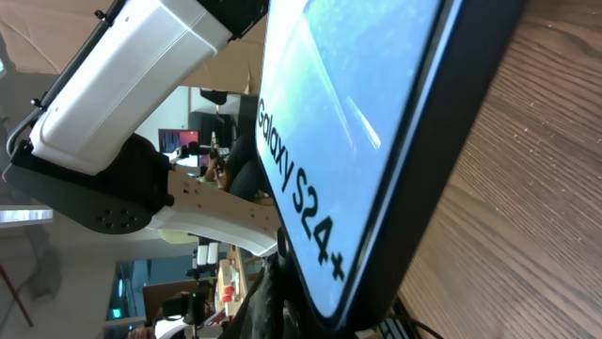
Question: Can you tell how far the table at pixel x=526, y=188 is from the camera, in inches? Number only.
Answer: 10.7

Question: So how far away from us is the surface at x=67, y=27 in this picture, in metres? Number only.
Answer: 0.659

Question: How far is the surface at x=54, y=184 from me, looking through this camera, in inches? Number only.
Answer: 9.8

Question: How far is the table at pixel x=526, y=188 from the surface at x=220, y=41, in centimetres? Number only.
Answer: 28.6

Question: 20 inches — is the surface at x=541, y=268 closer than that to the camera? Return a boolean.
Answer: true

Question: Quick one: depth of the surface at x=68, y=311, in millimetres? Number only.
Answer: 3391

